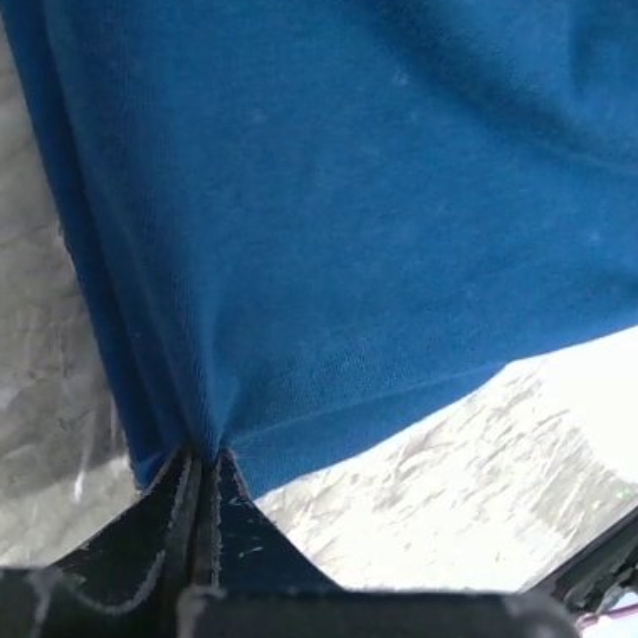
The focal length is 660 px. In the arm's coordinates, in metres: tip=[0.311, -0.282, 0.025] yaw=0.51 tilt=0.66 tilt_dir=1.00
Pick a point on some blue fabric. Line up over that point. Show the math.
Blue fabric: at (346, 193)
Going straight down, the gripper lands at: (178, 429)
Offset right in the picture ≈ 0.044 m
Offset up in the picture ≈ 0.051 m
Picture right, in the arm's axes = (cos(yaw), sin(yaw)) = (cos(0.51), sin(0.51)) = (0.873, 0.488)
Picture up, in the arm's axes = (-sin(yaw), cos(yaw)) = (-0.488, 0.873)
Move = offset right × picture right + offset up × picture up = 0.044 × (0.873, 0.488) + 0.051 × (-0.488, 0.873) = (0.014, 0.066) m
Target = tip + move = (0.311, -0.282) + (0.014, 0.066) = (0.325, -0.216) m
Length of the move = √(0.014² + 0.066²) = 0.067 m
Lined up already (within 0.02 m)? 0.067 ≥ 0.02, so no
